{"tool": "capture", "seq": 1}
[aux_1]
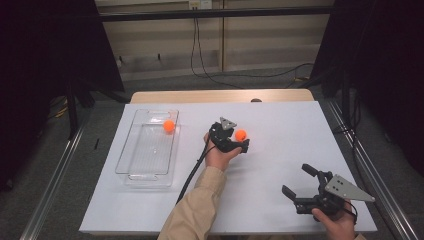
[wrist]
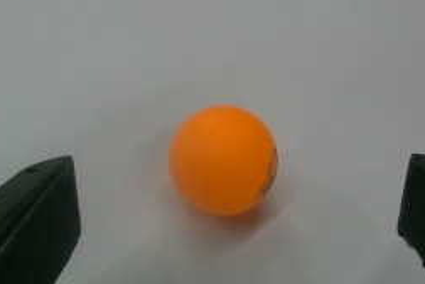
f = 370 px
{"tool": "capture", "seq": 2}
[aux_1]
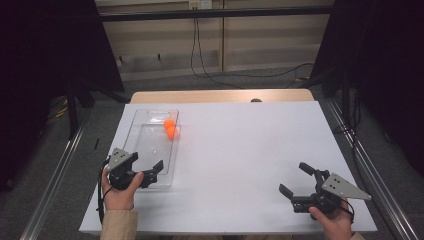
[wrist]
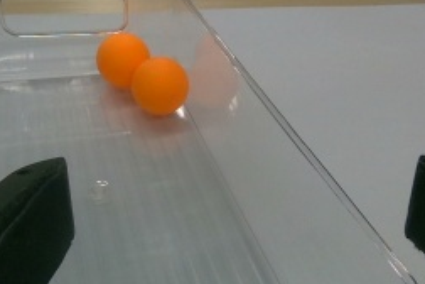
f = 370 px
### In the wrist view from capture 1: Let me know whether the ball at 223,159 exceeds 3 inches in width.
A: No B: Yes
A

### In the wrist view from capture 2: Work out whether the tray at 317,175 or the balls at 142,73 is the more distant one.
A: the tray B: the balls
B

